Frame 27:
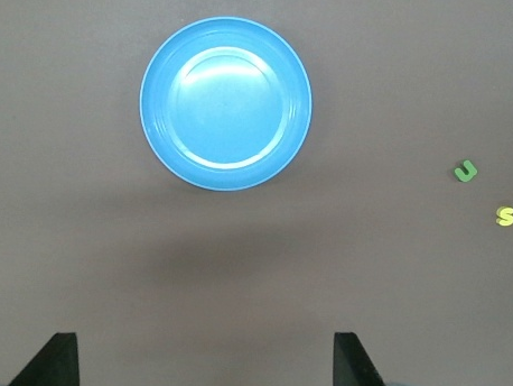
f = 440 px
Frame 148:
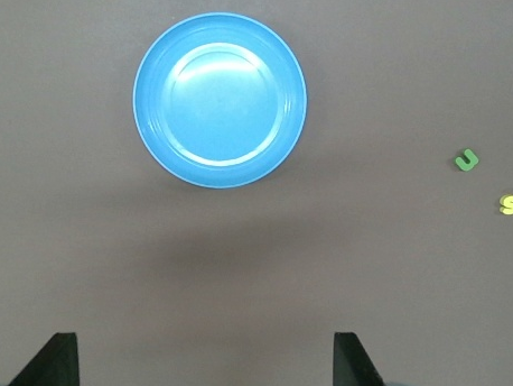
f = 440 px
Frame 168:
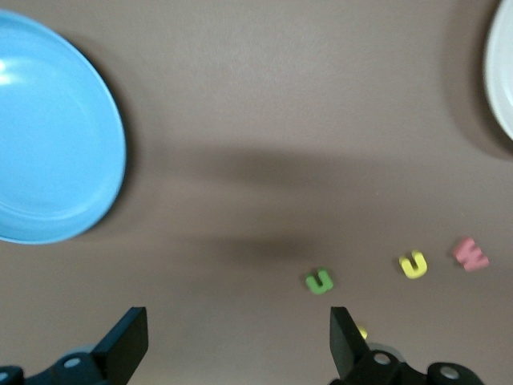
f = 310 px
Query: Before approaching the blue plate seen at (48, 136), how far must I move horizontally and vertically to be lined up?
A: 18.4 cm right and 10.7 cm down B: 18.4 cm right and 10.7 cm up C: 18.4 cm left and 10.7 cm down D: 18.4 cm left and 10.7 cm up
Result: D
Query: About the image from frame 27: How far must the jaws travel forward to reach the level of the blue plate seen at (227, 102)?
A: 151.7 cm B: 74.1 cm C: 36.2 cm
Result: C
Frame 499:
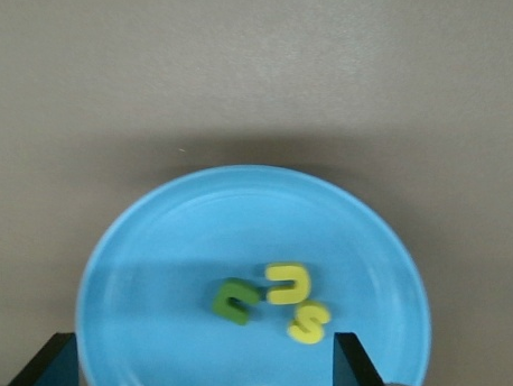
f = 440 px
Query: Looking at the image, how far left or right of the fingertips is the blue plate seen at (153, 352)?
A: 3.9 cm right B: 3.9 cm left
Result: B
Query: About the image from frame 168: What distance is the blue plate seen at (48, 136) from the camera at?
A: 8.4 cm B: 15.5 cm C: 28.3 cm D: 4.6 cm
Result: C
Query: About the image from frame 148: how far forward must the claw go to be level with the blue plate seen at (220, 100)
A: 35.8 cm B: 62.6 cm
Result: A
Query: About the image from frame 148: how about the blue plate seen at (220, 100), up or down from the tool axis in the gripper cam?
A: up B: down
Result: A
